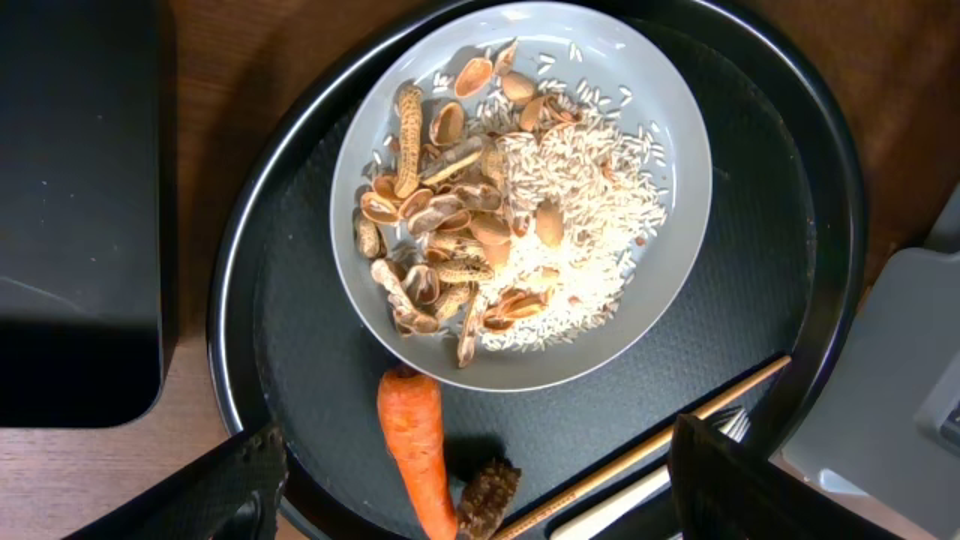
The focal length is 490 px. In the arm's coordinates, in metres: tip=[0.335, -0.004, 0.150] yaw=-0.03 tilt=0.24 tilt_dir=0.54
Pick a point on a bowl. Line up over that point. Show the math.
Bowl: at (624, 62)
Spot straight below the gripper: (417, 242)
Error right in the image ≈ 0.096 m
Error up in the image ≈ 0.082 m
Image right, in the arm's axes = (cos(yaw), sin(yaw)) = (cos(-0.03), sin(-0.03)) = (1.000, -0.030)
Image up, in the arm's axes = (-sin(yaw), cos(yaw)) = (0.030, 1.000)
Move = error right * image right + error up * image up = 0.096 * (1.000, -0.030) + 0.082 * (0.030, 1.000) = (0.098, 0.079) m
Goal = tip + move = (0.335, -0.004) + (0.098, 0.079) = (0.433, 0.075) m
Distance to move = sqrt(0.098^2 + 0.079^2) = 0.126 m
Lined up already (within 0.02 m)? 0.126 >= 0.02, so no
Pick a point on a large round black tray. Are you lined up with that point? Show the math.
Large round black tray: at (761, 306)
Spot straight below the gripper: (417, 242)
Error right in the image ≈ 0.212 m
Error up in the image ≈ -0.055 m
Image right, in the arm's axes = (cos(yaw), sin(yaw)) = (cos(-0.03), sin(-0.03)) = (1.000, -0.030)
Image up, in the arm's axes = (-sin(yaw), cos(yaw)) = (0.030, 1.000)
Move = error right * image right + error up * image up = 0.212 * (1.000, -0.030) + (-0.055) * (0.030, 1.000) = (0.210, -0.061) m
Goal = tip + move = (0.335, -0.004) + (0.210, -0.061) = (0.545, -0.065) m
Distance to move = sqrt(0.210^2 + (-0.061)^2) = 0.219 m
Lined up (within 0.02 m)? 0.219 >= 0.02, so no
